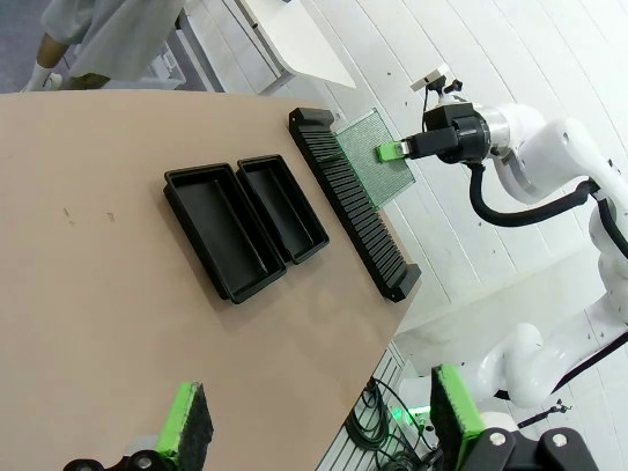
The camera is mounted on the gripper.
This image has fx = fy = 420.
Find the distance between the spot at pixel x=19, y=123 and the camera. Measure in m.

0.381 m

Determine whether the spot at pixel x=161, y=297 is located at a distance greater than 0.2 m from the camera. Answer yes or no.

Yes

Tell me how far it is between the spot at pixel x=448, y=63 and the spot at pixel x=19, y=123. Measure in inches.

75.2 in

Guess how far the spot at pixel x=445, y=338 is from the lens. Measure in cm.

208.7 cm

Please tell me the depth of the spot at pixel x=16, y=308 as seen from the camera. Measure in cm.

30.8 cm

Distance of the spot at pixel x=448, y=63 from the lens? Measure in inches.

73.0 in

